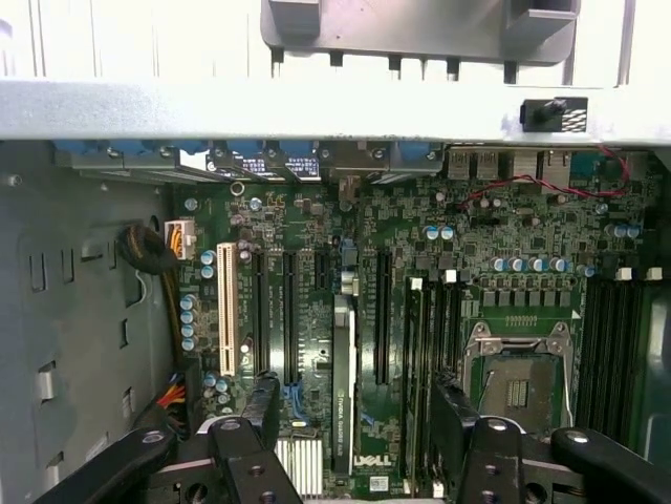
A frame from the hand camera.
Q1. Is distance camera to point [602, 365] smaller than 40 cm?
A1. yep

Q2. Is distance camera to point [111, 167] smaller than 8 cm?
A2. nope

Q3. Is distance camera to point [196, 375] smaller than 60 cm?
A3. yep

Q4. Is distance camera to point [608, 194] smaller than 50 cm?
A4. yep

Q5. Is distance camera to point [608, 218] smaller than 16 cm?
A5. nope

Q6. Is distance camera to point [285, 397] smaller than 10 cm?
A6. nope

